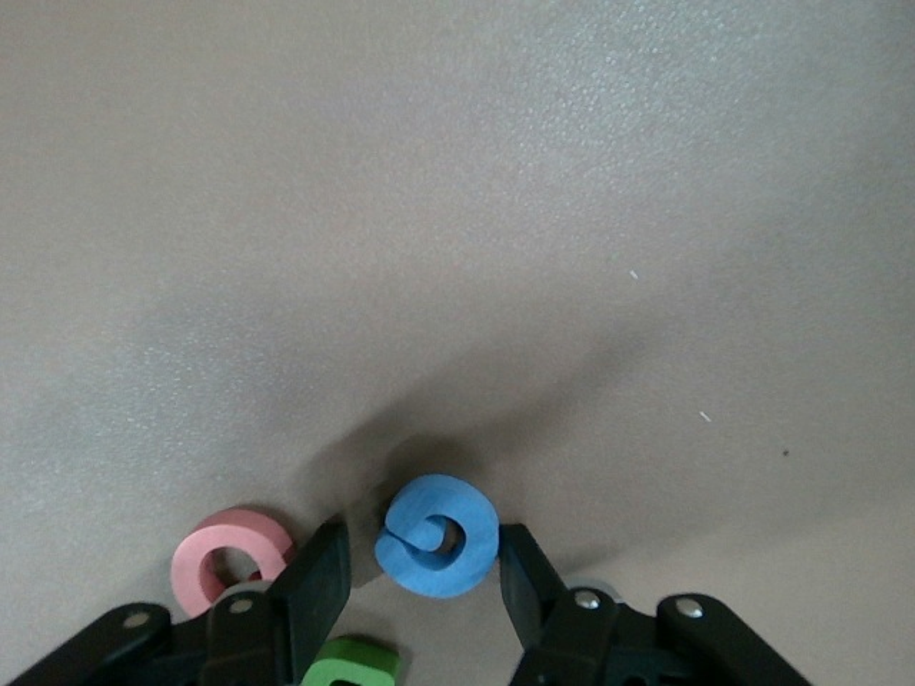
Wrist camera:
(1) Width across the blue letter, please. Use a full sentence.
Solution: The blue letter is roughly 3.1 cm across.
